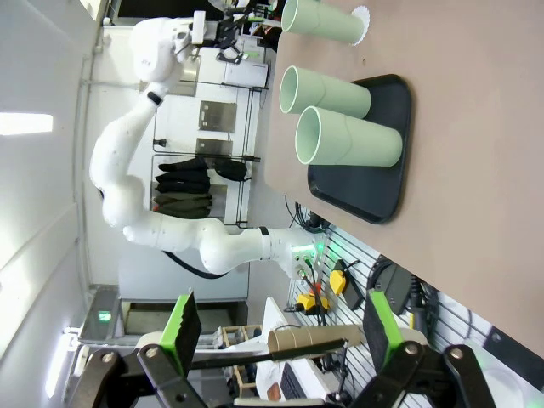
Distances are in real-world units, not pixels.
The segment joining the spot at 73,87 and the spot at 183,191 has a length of 2.13 meters.
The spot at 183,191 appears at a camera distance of 4.01 meters.
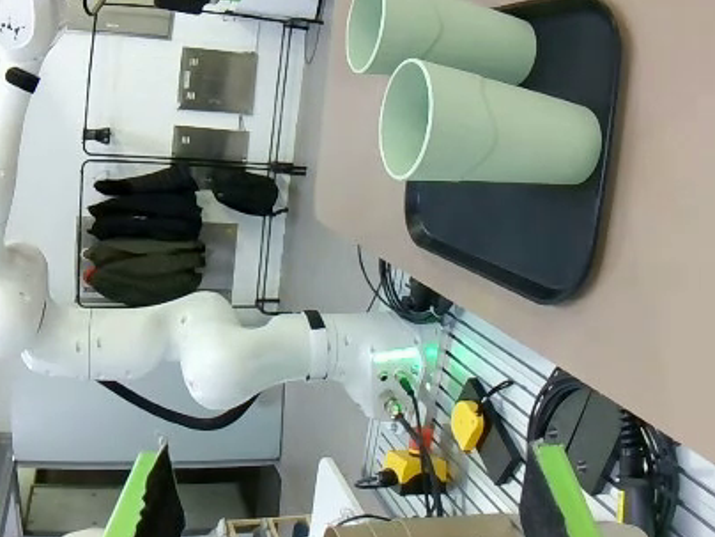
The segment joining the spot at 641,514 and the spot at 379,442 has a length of 0.64 meters.
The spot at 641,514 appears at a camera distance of 0.54 meters.
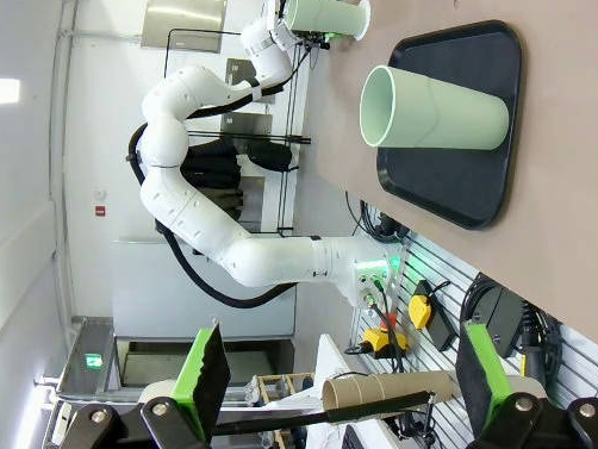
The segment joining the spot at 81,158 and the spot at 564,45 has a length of 4.62 meters.
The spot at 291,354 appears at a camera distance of 4.71 meters.
